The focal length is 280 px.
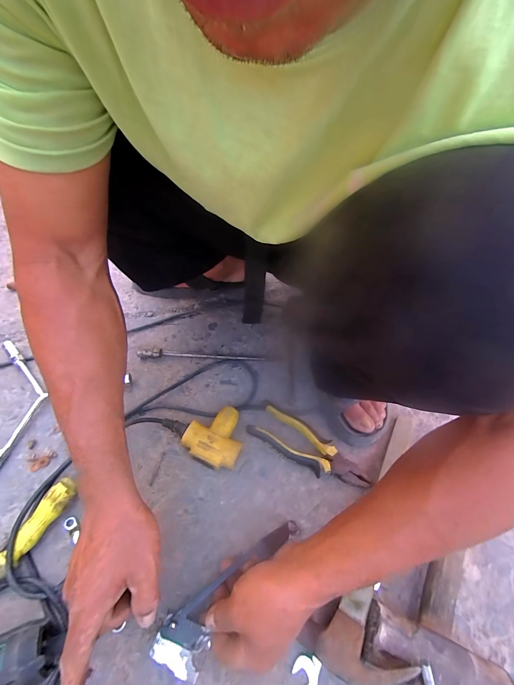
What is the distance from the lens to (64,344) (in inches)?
10.26

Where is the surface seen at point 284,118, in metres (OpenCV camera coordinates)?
(0.017, -0.135, 0.169)

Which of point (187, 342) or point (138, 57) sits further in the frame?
point (187, 342)

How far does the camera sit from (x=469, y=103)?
5.12 inches

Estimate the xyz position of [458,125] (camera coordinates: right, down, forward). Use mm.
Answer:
(99, -107, 138)

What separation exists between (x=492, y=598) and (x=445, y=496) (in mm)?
277

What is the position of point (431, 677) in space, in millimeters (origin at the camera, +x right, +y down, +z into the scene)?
(163, 314, 262)

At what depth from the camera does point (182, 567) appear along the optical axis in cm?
34.5

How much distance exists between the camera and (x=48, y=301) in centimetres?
25.6

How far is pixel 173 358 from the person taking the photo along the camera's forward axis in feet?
1.69

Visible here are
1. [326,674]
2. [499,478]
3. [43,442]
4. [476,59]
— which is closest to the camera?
[476,59]

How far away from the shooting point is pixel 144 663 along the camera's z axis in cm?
29.5

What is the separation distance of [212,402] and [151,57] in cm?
41.2

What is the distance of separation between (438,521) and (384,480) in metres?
0.06

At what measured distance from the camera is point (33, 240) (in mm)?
245

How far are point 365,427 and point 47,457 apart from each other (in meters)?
0.47

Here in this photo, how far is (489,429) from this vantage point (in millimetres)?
232

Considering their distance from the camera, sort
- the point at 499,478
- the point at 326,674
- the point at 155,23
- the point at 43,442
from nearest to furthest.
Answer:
the point at 155,23, the point at 499,478, the point at 326,674, the point at 43,442

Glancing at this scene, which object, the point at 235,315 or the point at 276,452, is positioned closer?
the point at 276,452

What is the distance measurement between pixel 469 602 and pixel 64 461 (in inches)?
22.43

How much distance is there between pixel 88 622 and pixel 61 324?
0.26 meters

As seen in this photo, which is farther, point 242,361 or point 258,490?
point 242,361

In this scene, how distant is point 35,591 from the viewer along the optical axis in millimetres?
311
